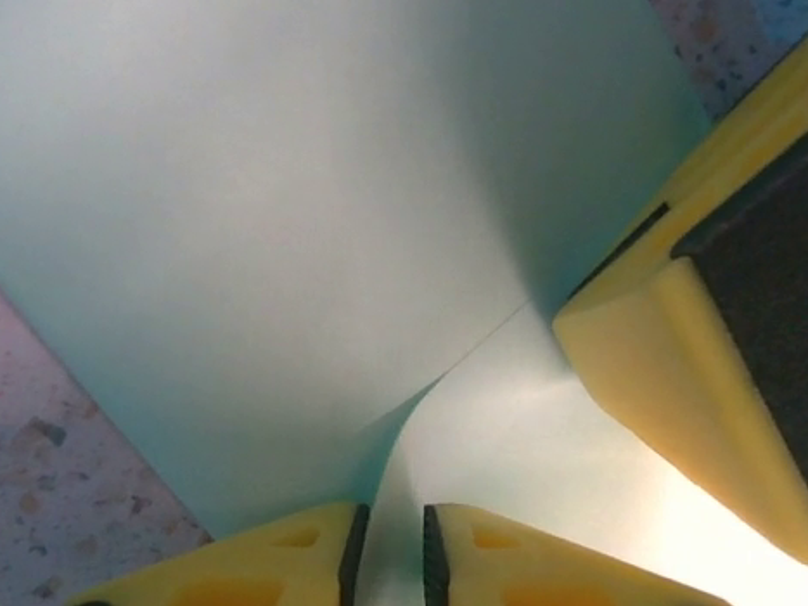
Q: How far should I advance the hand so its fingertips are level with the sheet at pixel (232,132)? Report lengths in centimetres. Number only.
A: 1.7
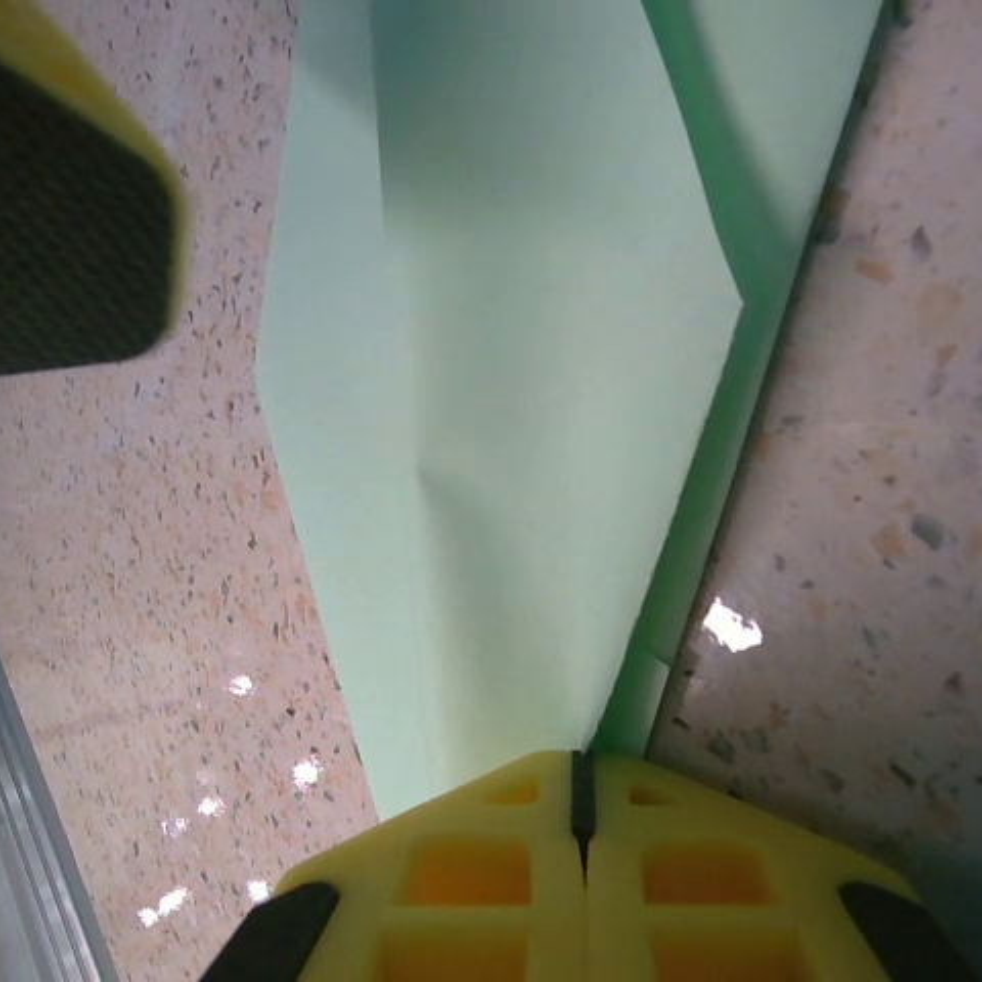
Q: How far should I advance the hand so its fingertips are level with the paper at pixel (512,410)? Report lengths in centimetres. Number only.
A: 2.2
